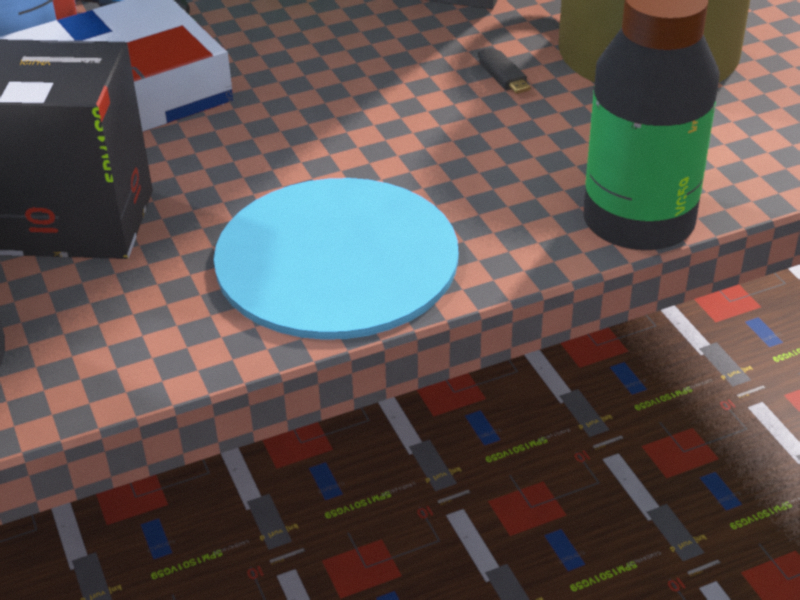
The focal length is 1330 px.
Estimate depth: the plug @ (x=503, y=70).
A) 62.7 centimeters B) 34.2 centimeters
A)
Is the bottle @ (x=651, y=126) located more distant from the camera compared to point (x=754, y=491)?
A) Yes B) No
B)
What distance is the coaster @ (x=336, y=258) from the camera at?
A) 52.7 centimeters B) 27.7 centimeters
A)
